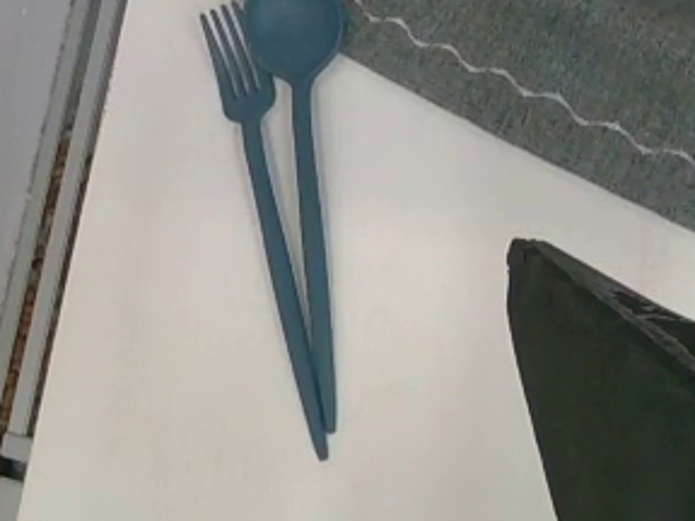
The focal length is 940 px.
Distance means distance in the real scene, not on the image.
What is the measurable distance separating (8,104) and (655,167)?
0.296 meters

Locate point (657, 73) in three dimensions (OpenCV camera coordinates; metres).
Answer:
(0.105, -0.064, 0.327)

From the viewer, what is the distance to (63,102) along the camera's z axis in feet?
1.516

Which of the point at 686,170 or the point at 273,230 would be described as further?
the point at 273,230

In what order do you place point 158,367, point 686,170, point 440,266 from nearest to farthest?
1. point 686,170
2. point 440,266
3. point 158,367

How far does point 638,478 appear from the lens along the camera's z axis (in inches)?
4.28

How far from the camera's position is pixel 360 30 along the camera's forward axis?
365 mm

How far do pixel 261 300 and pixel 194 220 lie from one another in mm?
45

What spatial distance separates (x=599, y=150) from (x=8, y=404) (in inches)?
11.09

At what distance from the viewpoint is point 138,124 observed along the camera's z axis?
39.2 cm

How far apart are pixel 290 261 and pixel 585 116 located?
0.118 meters

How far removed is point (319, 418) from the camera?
0.345 meters

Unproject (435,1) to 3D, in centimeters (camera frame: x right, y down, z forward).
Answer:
(3.3, -9.9, 35.7)

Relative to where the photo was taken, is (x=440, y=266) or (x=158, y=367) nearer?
(x=440, y=266)

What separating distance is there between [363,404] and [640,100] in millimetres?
142

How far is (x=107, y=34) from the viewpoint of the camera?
431 mm

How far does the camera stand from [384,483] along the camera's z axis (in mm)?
337

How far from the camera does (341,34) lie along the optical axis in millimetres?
360

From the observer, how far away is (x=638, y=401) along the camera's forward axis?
4.22 inches

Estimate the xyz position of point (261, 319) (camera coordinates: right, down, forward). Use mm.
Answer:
(-33, 22, 360)

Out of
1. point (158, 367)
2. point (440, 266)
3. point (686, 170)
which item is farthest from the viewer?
point (158, 367)

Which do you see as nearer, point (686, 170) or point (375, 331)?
point (686, 170)

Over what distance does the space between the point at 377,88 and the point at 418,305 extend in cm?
8.5
